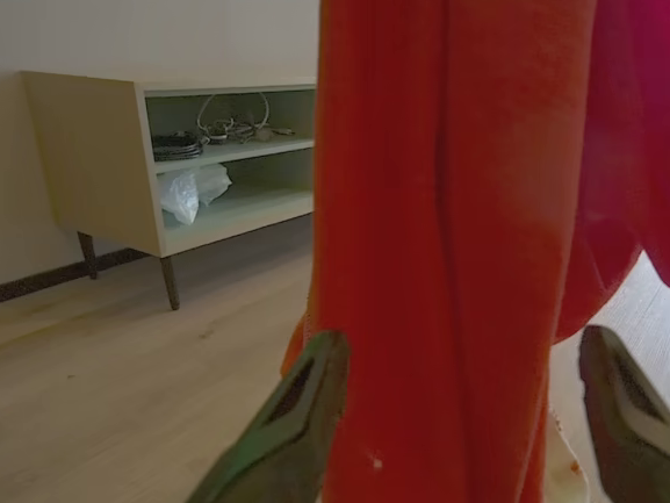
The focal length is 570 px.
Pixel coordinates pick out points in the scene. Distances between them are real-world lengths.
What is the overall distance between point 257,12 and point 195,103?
420 mm

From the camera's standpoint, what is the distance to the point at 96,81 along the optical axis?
4.268ft

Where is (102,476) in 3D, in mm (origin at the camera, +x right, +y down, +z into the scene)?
(-340, 339, 947)

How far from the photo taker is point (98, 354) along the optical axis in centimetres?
129.2

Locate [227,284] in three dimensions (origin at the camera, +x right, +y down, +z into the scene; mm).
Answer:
(-271, 86, 1595)

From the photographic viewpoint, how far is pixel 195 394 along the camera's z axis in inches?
44.56

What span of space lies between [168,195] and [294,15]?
823mm

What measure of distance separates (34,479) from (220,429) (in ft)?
0.869

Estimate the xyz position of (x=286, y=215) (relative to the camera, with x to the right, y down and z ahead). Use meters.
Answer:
(-0.122, -0.095, 1.598)

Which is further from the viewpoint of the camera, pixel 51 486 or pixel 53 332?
pixel 53 332

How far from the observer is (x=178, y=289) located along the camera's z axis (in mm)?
1581

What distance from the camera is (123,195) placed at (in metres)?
1.377

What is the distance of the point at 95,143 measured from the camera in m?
1.379

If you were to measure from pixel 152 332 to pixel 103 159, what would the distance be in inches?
15.44

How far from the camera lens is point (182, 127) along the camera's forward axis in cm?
158.3

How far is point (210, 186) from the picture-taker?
1.569 meters

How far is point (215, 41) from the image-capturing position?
1746mm

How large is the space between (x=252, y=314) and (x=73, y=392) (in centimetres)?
39.7

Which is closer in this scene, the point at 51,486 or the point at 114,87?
the point at 51,486

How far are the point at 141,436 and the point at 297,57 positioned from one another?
1.336 m
